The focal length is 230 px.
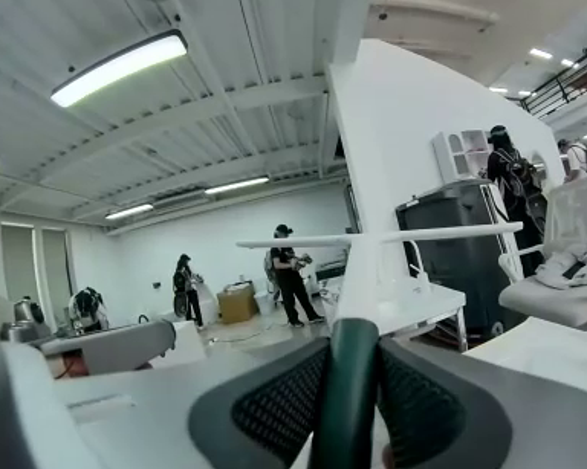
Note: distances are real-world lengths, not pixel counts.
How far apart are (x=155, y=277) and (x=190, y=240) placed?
1.299 meters

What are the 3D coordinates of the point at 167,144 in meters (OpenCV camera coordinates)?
(-1.802, -1.214, 3.069)

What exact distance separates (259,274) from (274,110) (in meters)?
3.455

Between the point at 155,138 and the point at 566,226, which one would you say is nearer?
the point at 566,226

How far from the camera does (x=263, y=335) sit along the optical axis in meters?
3.578

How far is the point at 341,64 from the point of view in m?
1.665

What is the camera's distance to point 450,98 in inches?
94.22

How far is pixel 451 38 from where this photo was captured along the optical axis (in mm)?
4211

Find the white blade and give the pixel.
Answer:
(382, 239)

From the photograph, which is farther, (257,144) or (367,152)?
(257,144)

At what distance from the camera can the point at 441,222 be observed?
3.950 ft

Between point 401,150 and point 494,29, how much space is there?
20.473ft

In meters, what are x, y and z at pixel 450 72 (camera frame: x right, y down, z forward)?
(2.173, -2.452, 2.432)

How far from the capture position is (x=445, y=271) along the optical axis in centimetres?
120.0

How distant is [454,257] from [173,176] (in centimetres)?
450.3

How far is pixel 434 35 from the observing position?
422.6 centimetres

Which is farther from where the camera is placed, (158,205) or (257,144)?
(158,205)

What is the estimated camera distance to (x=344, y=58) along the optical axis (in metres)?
1.597
